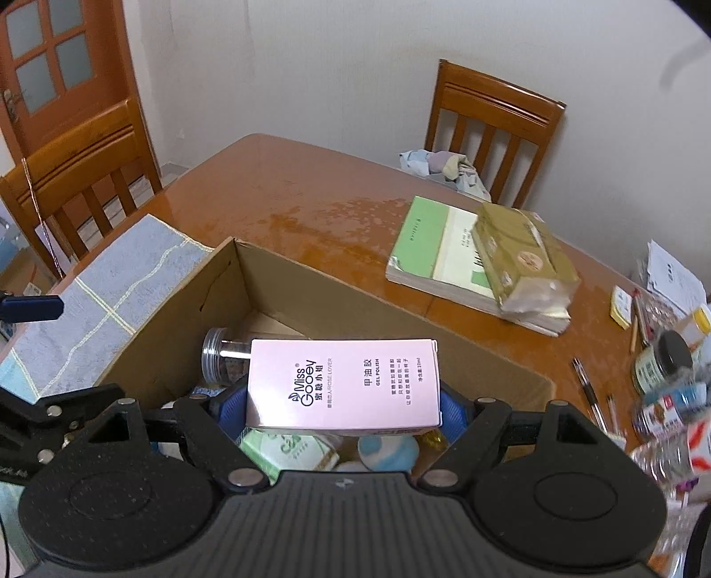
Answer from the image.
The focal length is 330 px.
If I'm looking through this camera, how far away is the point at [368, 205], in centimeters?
48.1 centimeters
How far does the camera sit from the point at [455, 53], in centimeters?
72.6 centimeters
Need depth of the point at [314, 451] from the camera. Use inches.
9.1 inches
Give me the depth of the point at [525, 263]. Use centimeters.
30.6 centimeters
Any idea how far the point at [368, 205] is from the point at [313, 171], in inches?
5.0 inches
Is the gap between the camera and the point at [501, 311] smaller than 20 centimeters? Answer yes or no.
no
